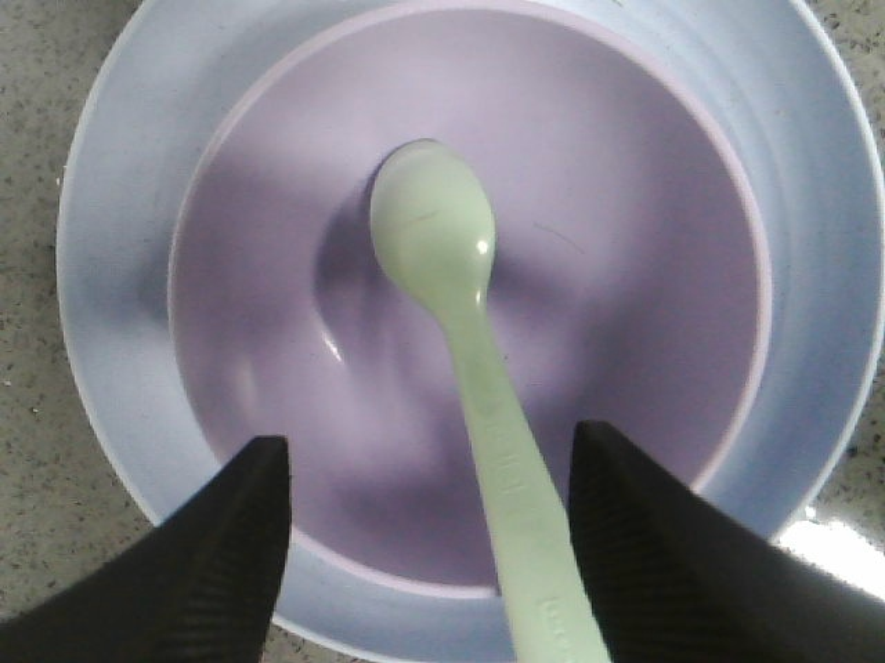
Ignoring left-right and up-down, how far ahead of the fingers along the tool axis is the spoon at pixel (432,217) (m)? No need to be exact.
0.08
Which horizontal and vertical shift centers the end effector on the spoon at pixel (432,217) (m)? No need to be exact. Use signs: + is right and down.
[0.00, -0.03]
